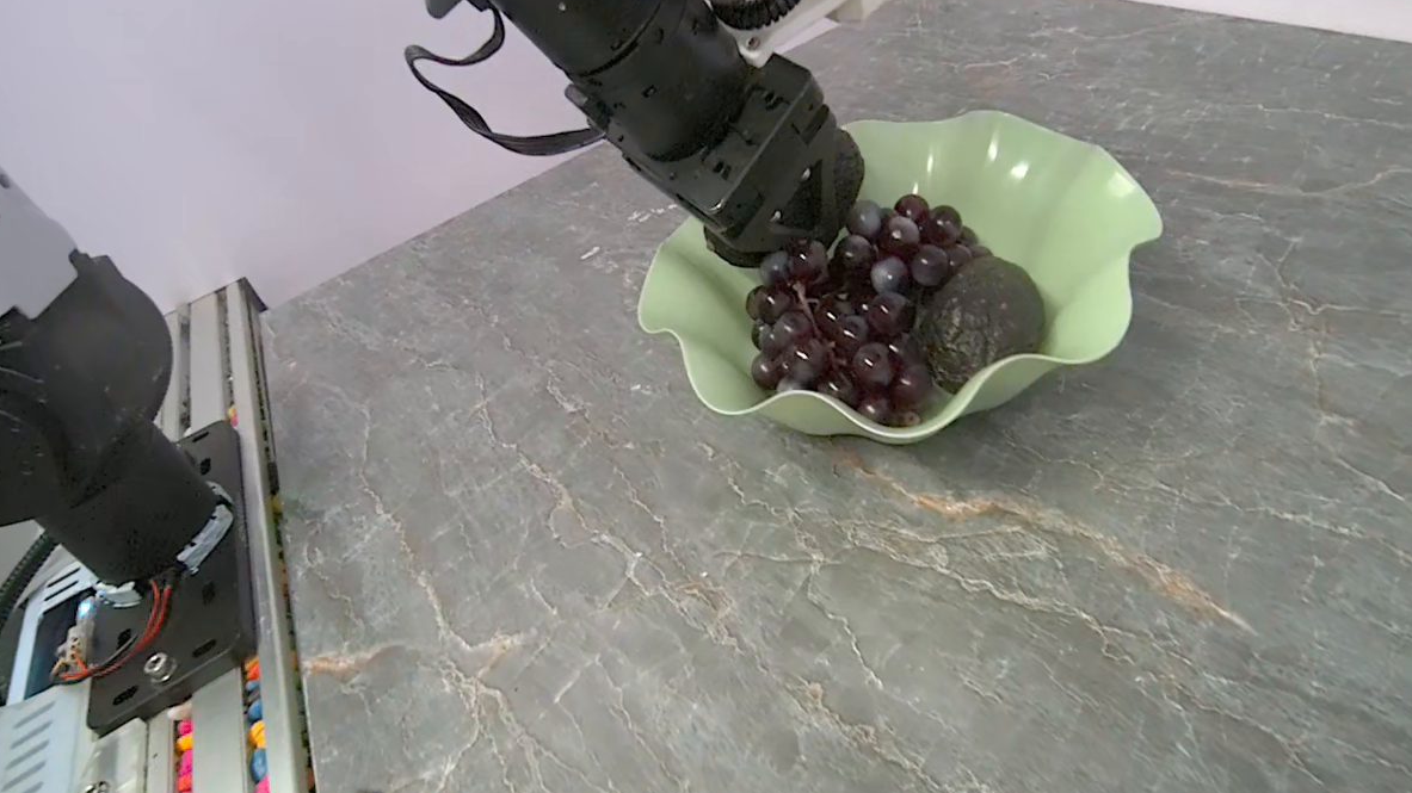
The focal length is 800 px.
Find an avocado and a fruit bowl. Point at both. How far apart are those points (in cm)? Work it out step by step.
Avocado: at (984, 316), depth ≈ 31.7 cm
Fruit bowl: at (1047, 197), depth ≈ 39.5 cm
Offset in the image plane ≈ 8.4 cm
Depth offset = 39.5 - 31.7 = 7.8 cm
Straight-line distance = √(offset in the image plane² + depth offset²) = √(8.4² + 7.8²) = 11.5 cm
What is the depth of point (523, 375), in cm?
47.9
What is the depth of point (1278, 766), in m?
0.234
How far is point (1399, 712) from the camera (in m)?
0.236
